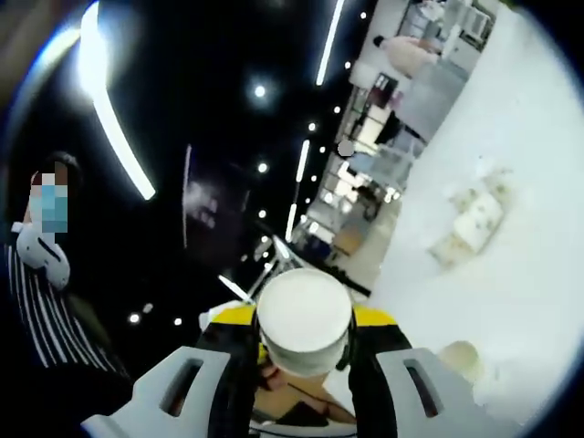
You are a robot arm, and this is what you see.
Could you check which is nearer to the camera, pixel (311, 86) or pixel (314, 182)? Comparing how far pixel (311, 86) and pixel (314, 182) are from the camera, the nearer is pixel (311, 86).
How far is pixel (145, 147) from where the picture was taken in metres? Measured from the camera, pixel (145, 147) is 1.51 m away.
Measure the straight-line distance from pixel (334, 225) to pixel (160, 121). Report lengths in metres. The distance from pixel (334, 225) to pixel (160, 121) is 4.76 m.
